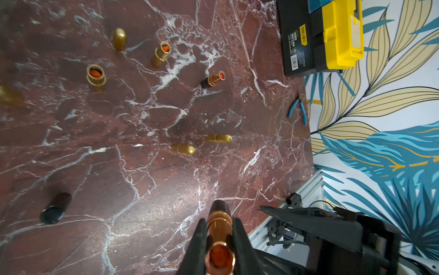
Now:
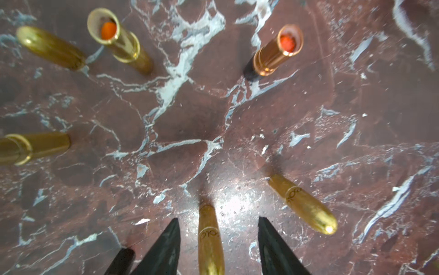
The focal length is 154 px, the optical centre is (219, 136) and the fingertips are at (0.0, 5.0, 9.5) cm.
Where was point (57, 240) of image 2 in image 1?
[75, 146]
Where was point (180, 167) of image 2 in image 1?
[165, 119]
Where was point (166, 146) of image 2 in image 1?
[160, 106]
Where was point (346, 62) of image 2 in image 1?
[239, 93]
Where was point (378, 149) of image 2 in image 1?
[249, 133]
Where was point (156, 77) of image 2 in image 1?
[161, 71]
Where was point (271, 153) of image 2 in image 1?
[208, 123]
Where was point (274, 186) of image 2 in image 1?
[209, 139]
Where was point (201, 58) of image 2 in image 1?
[184, 70]
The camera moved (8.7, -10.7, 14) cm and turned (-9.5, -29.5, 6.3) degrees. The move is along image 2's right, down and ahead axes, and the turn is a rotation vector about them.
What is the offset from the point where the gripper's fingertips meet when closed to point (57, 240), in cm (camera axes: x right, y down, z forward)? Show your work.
Same point in image 1: (75, 146)
Lens distortion: small
Without the rotation = (75, 146) rotated by (9.5, 29.5, -6.3) degrees = (182, 129)
Disparity in x = 182 - 57 = 125 px
Pixels from centre = 182 - 219 = -37 px
Depth = (focal length * move right - pixels from centre * move ahead) / disparity = (154 * 8.7 - (-37) * 14) / 125 = (1339.8 - (-518)) / 125 = 1857.8 / 125 = 14.9 cm
Right of the camera ≈ -15.8 cm
Down from the camera ≈ 9.4 cm
From the fingertips = (right, down, depth) - fingertips = (-15.8, 9.4, 14.9) - (0.0, 5.0, 9.5) = (-15.8, 4.4, 5.4) cm
Between the fingers? no
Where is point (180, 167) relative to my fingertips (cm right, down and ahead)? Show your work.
Same point in image 1: (165, 119)
Lens distortion: small
Without the rotation = (165, 119) rotated by (9.5, 29.5, -6.3) degrees = (243, 95)
Disparity in y = 95 - 167 = -72 px
Pixels from centre = 95 - 136 = -41 px
Depth = (focal length * move down - pixels from centre * move ahead) / disparity = (154 * (-10.7) - (-41) * 14) / (-72) = (-1647.8 - (-574)) / (-72) = -1073.8 / (-72) = 14.9 cm
Right of the camera ≈ -3.7 cm
Down from the camera ≈ 2.8 cm
From the fingertips = (right, down, depth) - fingertips = (-3.7, 2.8, 14.9) - (0.0, 5.0, 9.5) = (-3.7, -2.2, 5.4) cm
Between the fingers? no
